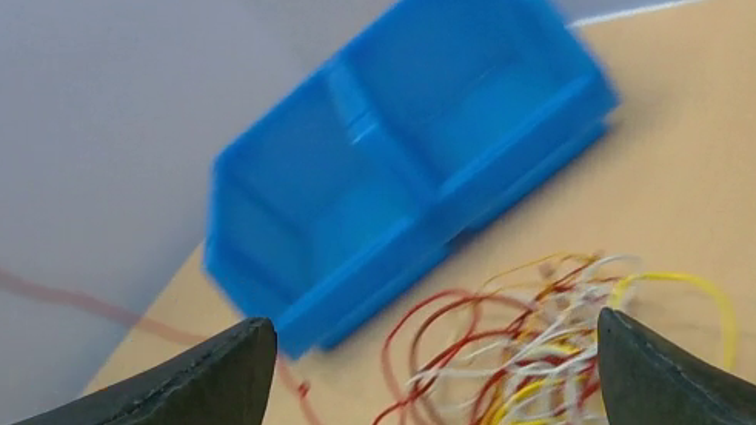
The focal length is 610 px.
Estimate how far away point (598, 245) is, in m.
0.380
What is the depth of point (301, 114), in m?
0.584
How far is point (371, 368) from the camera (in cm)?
43.3
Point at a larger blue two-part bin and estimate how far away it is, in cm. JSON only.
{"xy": [447, 111], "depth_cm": 60.9}
